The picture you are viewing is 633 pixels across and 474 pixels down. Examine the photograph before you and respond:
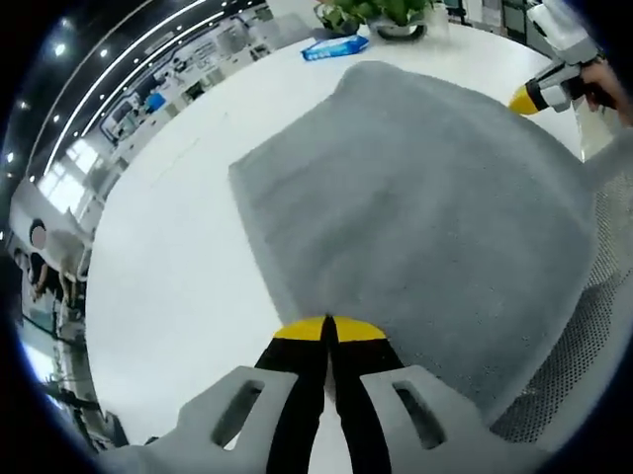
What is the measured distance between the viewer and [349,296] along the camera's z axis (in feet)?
0.41

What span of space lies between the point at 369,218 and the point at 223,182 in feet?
0.63

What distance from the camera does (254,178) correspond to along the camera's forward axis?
0.22 m

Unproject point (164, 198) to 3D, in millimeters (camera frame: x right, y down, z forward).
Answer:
(-277, -55, 282)

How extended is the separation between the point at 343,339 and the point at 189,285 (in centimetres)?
17.0

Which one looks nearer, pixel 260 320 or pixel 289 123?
pixel 260 320

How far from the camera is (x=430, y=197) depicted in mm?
135

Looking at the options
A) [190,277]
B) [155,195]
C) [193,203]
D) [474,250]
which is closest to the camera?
[474,250]

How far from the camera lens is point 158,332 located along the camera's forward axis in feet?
0.52

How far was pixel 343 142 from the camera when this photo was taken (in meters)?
0.20

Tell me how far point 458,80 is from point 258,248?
39.0 cm

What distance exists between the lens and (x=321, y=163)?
7.47 inches

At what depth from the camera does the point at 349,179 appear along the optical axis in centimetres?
16.9

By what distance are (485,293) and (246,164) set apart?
0.27 meters

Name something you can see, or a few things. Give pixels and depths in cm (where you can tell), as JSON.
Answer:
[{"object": "white table", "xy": [168, 285], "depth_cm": 18.4}, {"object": "grey towel", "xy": [426, 198], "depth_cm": 13.6}, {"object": "mesh chair", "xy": [593, 326]}]

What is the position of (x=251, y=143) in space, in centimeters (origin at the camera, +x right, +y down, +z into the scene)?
(-10.2, -12.1, 26.2)

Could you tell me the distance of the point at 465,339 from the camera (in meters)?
0.09

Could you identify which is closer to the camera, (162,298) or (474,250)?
(474,250)
